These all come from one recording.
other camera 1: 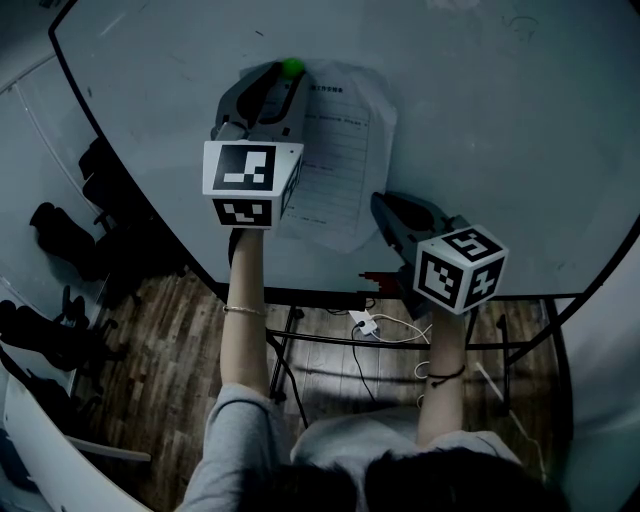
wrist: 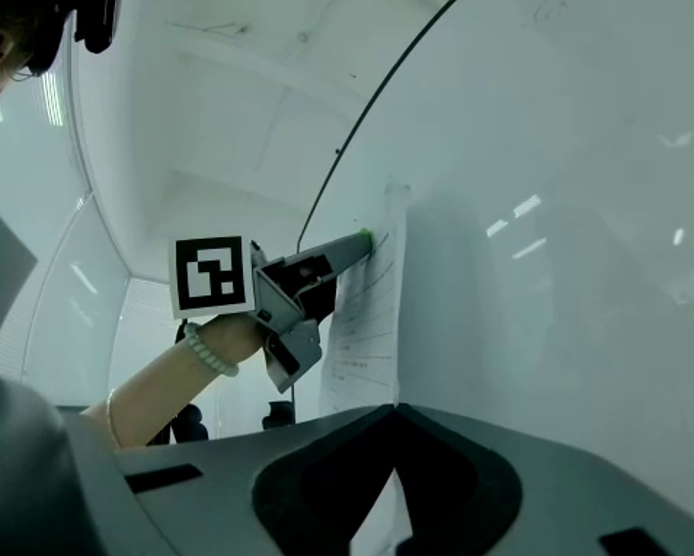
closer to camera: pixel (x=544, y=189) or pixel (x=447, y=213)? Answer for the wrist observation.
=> It looks like pixel (x=544, y=189) is nearer.
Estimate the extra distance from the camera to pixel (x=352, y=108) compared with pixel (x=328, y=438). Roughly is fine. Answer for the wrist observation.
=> by 1.90 meters
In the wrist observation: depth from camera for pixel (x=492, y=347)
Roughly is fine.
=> Maybe 0.09 meters.
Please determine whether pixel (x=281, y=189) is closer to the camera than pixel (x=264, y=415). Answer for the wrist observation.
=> no
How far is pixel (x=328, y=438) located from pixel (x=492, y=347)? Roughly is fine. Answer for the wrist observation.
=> Close to 0.09 meters.
